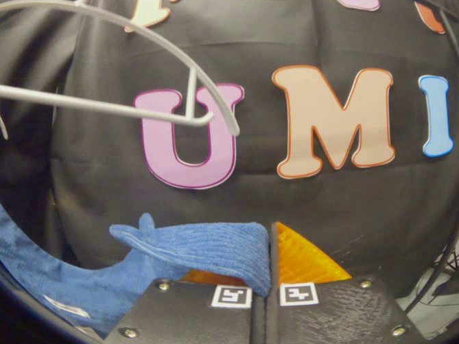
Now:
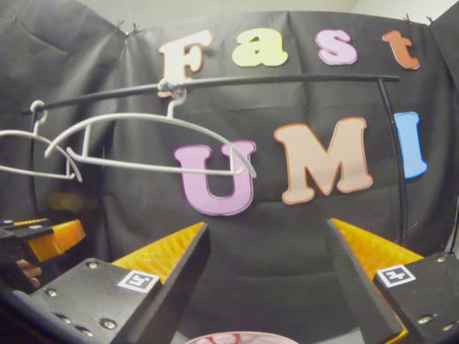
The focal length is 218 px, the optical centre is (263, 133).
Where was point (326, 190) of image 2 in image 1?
[337, 162]
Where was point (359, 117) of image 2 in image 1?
[384, 70]
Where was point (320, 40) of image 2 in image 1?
out of view
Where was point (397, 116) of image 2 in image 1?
[425, 79]
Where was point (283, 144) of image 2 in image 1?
[284, 91]
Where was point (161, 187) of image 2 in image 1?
[117, 147]
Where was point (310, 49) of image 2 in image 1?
out of view
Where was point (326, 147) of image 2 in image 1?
[342, 102]
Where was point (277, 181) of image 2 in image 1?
[271, 145]
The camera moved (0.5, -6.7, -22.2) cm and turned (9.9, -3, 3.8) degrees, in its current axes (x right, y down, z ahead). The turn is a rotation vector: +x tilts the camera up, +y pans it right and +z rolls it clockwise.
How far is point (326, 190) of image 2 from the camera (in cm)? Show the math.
In image 1: (337, 162)
Lens distortion: too large to triangulate
Estimated depth ≈ 72.4 cm
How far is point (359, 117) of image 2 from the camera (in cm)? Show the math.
In image 1: (384, 70)
Lens distortion: too large to triangulate
Estimated depth ≈ 79.4 cm
